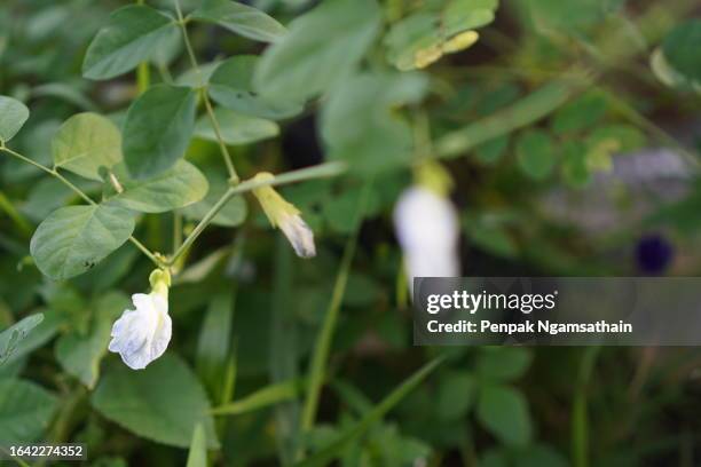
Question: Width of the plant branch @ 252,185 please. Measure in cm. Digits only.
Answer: 0.3

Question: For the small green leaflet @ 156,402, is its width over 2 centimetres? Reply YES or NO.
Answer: YES

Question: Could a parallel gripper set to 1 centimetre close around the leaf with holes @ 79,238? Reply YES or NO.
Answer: NO

